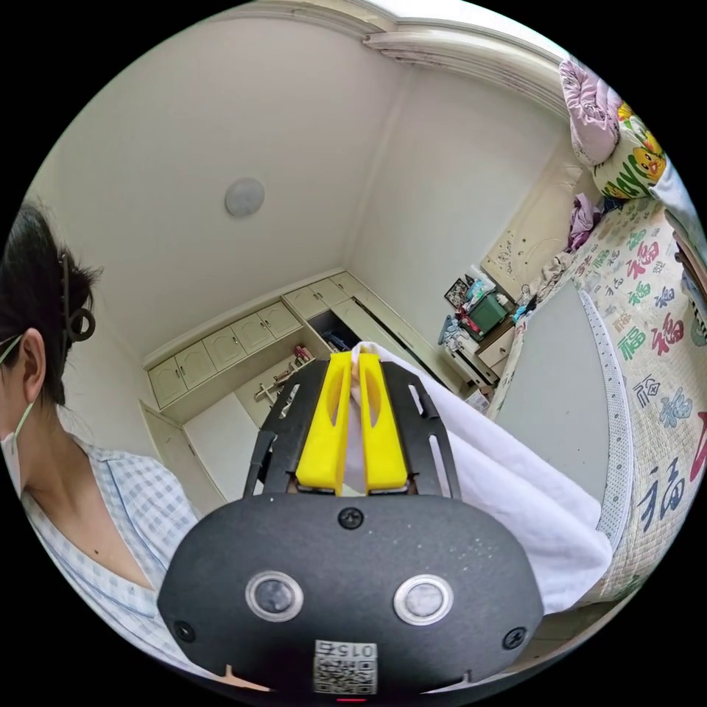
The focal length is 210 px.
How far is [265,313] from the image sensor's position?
9.354 feet

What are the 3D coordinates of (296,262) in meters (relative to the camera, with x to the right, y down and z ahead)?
(-0.856, -1.436, 2.794)

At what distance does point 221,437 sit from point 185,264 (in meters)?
2.318

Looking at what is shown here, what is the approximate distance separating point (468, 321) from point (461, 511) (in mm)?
2486

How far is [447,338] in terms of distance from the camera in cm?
234.1

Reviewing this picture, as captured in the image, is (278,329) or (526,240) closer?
(526,240)

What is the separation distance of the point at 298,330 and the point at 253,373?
93.6 centimetres

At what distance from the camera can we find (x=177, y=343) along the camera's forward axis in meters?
2.096

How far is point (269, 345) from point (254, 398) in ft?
2.938

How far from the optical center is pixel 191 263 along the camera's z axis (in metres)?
1.601

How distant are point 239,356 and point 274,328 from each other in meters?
0.627

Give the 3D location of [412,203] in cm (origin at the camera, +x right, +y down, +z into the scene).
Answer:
(73.9, -199.8, 216.1)

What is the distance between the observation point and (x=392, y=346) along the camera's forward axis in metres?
3.023

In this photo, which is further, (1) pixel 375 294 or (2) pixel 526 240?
(1) pixel 375 294

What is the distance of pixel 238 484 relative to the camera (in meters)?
2.328

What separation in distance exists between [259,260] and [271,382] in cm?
175.9

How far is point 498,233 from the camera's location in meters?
1.656

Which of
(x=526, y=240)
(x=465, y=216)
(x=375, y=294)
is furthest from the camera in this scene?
(x=375, y=294)

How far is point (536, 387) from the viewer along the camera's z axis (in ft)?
1.918

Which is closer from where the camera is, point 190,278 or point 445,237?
point 190,278

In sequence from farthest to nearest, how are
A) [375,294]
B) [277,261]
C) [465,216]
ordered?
[375,294], [277,261], [465,216]

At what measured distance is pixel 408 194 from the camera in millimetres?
2124

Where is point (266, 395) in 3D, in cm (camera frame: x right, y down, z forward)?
(-132.8, 51.3, 293.3)
